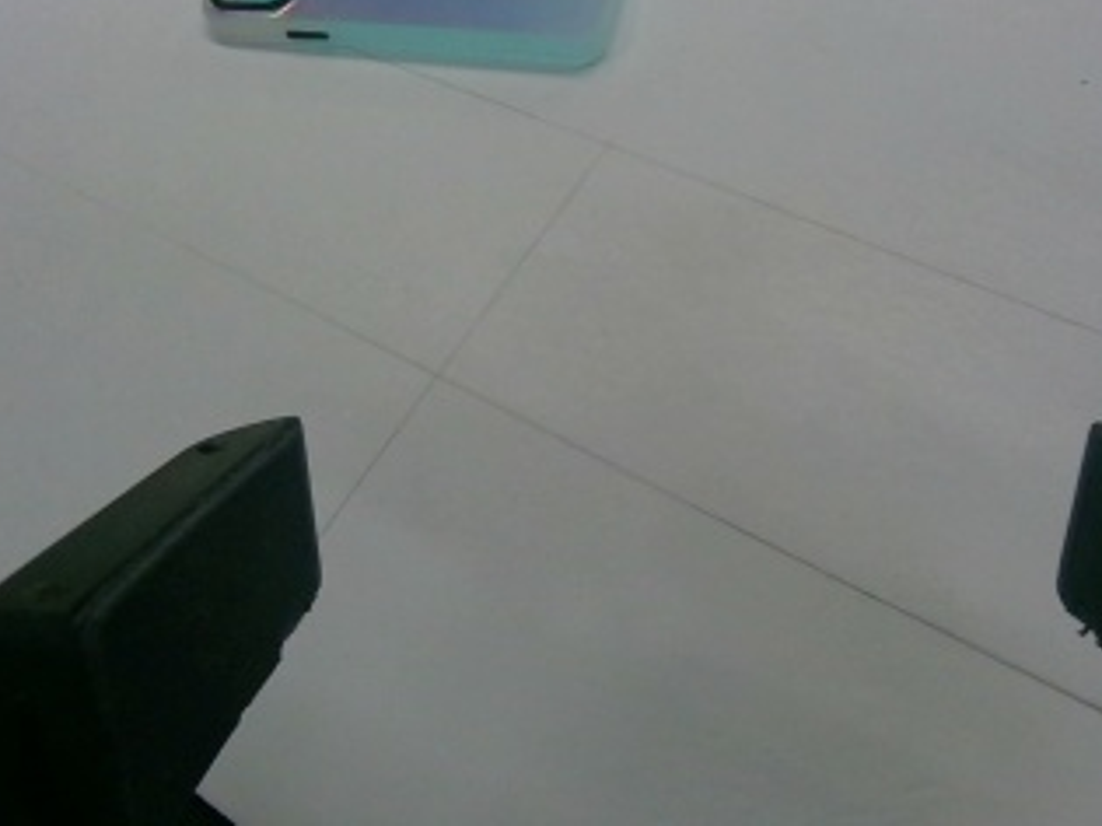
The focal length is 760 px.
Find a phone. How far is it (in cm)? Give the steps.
Location: (421, 26)
Endpoints: (211, 29), (613, 29)
Size in pixels = 613 - 211 = 402 px
Actual size ~ 14.3 cm
Distance from the camera = focal length * actual size / size in pixels = 760 * 14.3 / 402 = 27.0 cm
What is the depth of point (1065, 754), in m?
0.158
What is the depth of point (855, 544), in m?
0.179
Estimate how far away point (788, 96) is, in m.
0.243
